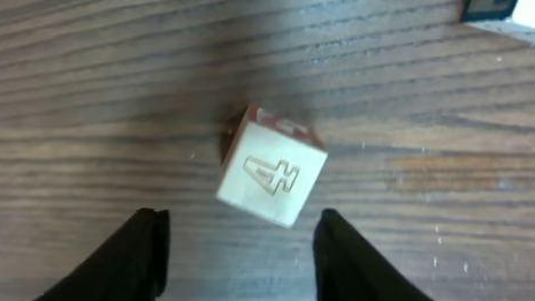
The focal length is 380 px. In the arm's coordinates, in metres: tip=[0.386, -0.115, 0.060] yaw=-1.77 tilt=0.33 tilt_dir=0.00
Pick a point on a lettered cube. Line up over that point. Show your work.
Lettered cube: pixel (277, 153)
Where the gripper would land: (232, 185)
Error right in the picture ≈ 0.015 m
Error up in the picture ≈ 0.011 m
Picture right, in the arm's axes = (cos(yaw), sin(yaw)) = (cos(-1.77), sin(-1.77)) = (-0.198, -0.980)
Picture up, in the arm's axes = (-sin(yaw), cos(yaw)) = (0.980, -0.198)
Move = error right * picture right + error up * picture up = 0.015 * (-0.198, -0.980) + 0.011 * (0.980, -0.198) = (0.008, -0.017) m
Goal = tip + move = (0.386, -0.115) + (0.008, -0.017) = (0.394, -0.132) m
Length of the move = sqrt(0.008^2 + (-0.017)^2) = 0.019 m
Lined up before the move (within 0.02 m)? 0.019 < 0.02, so yes
